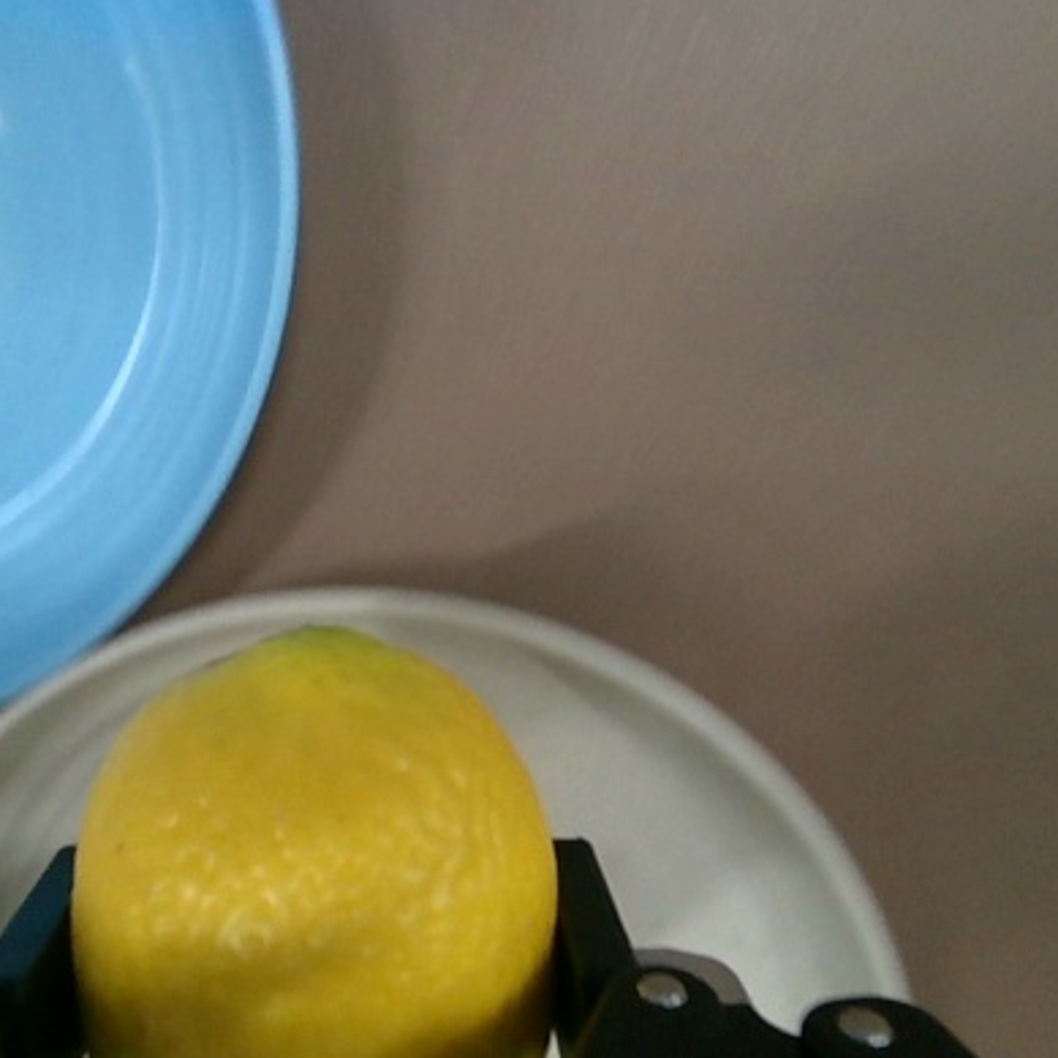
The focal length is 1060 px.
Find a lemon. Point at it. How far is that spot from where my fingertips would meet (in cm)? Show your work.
Where the fingertips would meet: at (326, 879), depth ≈ 16.4 cm
Lemon: at (319, 885), depth ≈ 11.0 cm
Ahead = object depth - fingertip depth = 11.0 - 16.4 = -5.4 cm
Right of the fingertips ≈ 0.3 cm
Down from the fingertips ≈ -1.9 cm
Distance = √(ahead² + right² + down²) = √((-5.4)² + 0.3² + (-1.9)²) = 5.7 cm
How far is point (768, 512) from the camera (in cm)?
16.8
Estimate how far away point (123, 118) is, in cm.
17.2
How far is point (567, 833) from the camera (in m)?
0.182
